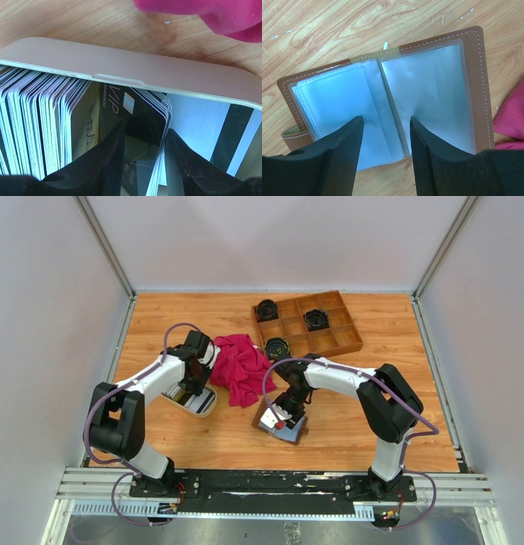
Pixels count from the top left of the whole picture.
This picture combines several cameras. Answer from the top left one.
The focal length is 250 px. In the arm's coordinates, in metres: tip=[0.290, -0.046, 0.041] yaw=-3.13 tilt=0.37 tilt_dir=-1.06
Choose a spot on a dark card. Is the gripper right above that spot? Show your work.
Dark card: at (143, 131)
Where the gripper would land: (146, 129)
Offset right in the image ~ -0.002 m
Offset up in the image ~ -0.002 m
Image right, in the arm's axes = (cos(yaw), sin(yaw)) = (cos(-3.13), sin(-3.13)) = (-1.000, -0.012)
Image up, in the arm's axes = (-sin(yaw), cos(yaw)) = (0.012, -1.000)
Move = offset right * image right + offset up * image up = -0.002 * (-1.000, -0.012) + (-0.002) * (0.012, -1.000) = (0.002, 0.002) m
Target = tip + move = (0.290, -0.046) + (0.002, 0.002) = (0.292, -0.044) m
Distance to move = sqrt(0.002**2 + 0.002**2) = 0.003 m
Lined up (within 0.02 m)? 0.003 < 0.02, so yes
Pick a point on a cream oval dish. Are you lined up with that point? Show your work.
Cream oval dish: at (129, 68)
Where the gripper would land: (146, 129)
Offset right in the image ~ -0.008 m
Offset up in the image ~ 0.040 m
Image right, in the arm's axes = (cos(yaw), sin(yaw)) = (cos(-3.13), sin(-3.13)) = (-1.000, -0.012)
Image up, in the arm's axes = (-sin(yaw), cos(yaw)) = (0.012, -1.000)
Move = offset right * image right + offset up * image up = -0.008 * (-1.000, -0.012) + 0.040 * (0.012, -1.000) = (0.008, -0.040) m
Target = tip + move = (0.290, -0.046) + (0.008, -0.040) = (0.298, -0.086) m
Distance to move = sqrt(0.008**2 + (-0.040)**2) = 0.041 m
Lined up (within 0.02 m)? 0.041 >= 0.02, so no
